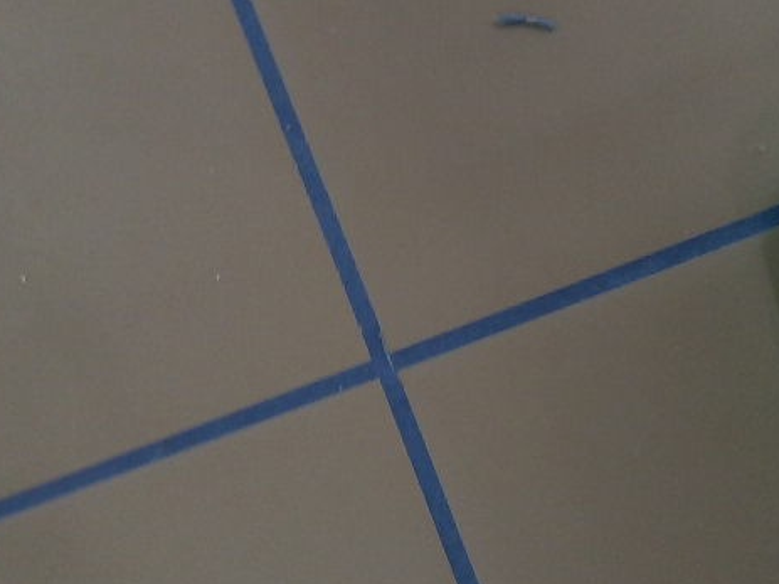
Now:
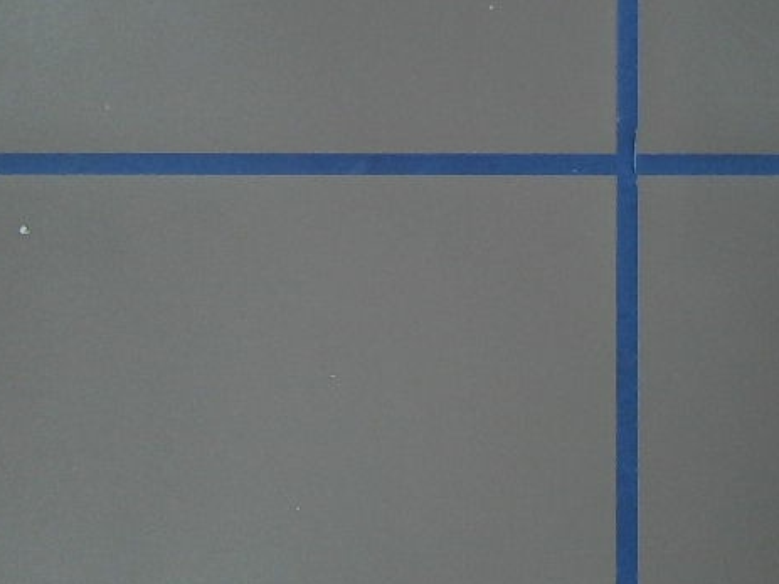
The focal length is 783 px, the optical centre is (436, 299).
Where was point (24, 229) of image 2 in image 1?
out of view
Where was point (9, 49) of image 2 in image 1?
out of view
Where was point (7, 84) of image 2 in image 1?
out of view
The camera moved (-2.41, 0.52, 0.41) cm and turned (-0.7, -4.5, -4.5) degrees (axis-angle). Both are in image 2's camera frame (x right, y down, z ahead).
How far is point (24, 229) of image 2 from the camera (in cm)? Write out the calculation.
Match in image 1: out of view, so can't triangulate
Depth by eye ~ 36.6 cm
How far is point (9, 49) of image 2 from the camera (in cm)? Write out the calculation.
Match in image 1: out of view, so can't triangulate
Depth by eye ~ 36.7 cm
